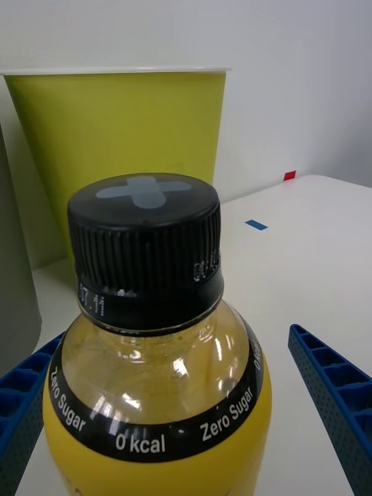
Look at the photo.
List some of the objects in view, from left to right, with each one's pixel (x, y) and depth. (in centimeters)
- green paper cup: [80, 129]; 22.0 cm
- blue tape piece: [253, 223]; 51.9 cm

